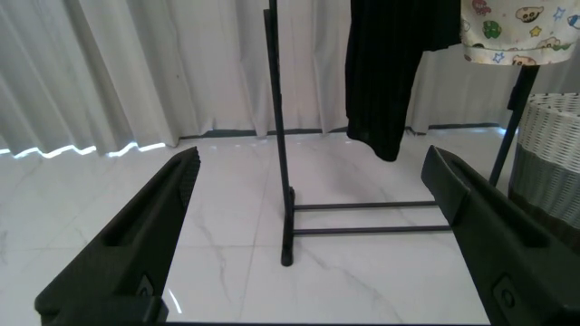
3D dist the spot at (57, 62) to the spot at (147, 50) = 0.49 m
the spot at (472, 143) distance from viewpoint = 1.60 m
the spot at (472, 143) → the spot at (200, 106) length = 1.56 m
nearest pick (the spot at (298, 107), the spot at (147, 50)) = the spot at (147, 50)
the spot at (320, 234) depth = 1.08 m
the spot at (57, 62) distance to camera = 1.54 m
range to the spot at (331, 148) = 1.66 m
